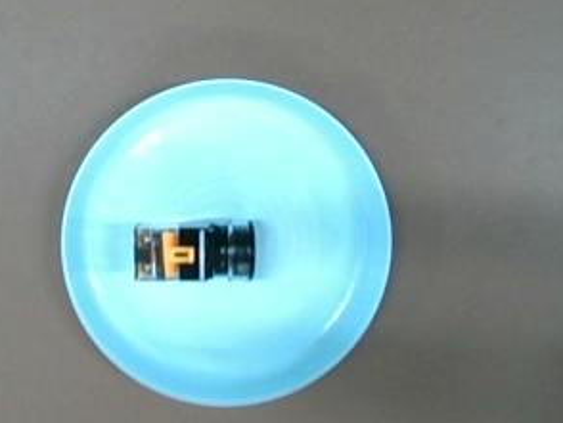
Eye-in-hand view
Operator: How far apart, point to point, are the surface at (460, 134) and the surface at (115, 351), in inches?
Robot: 9.2 inches
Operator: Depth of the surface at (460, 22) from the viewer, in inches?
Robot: 17.3 inches
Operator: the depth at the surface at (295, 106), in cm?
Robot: 41.7 centimetres
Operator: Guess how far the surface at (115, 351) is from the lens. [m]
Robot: 0.418 metres
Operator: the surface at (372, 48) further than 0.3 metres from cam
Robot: yes
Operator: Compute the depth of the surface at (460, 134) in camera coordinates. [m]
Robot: 0.445 metres
